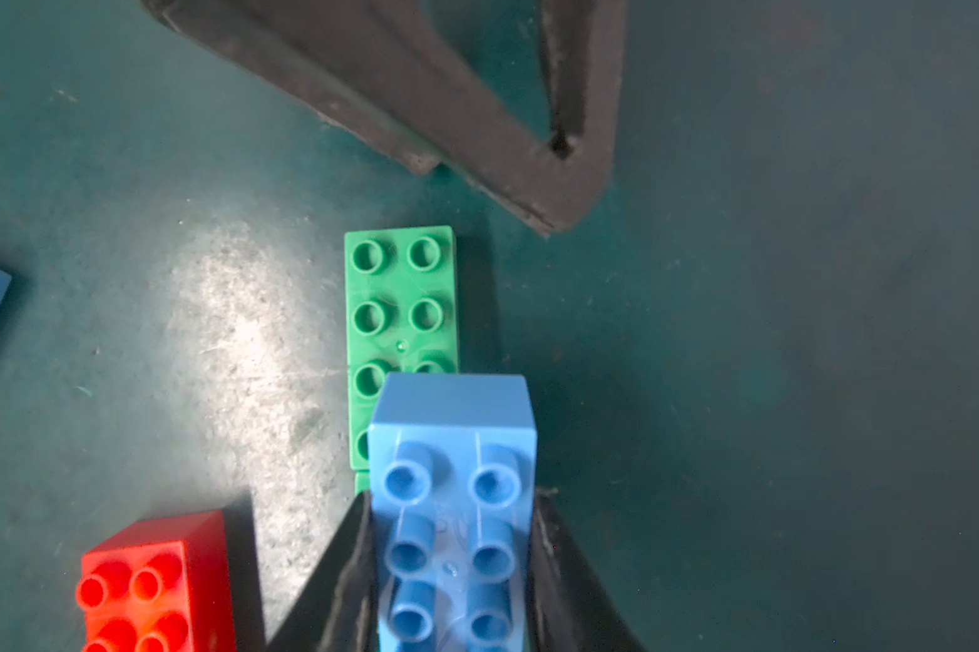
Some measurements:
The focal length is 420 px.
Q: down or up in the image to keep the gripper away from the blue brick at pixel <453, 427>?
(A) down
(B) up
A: (A)
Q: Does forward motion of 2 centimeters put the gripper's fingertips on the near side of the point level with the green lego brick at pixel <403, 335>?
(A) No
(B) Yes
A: (B)
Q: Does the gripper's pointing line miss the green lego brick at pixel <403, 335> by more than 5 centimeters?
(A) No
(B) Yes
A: (A)
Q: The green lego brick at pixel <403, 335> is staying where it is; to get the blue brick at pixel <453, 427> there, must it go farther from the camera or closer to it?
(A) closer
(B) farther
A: (B)
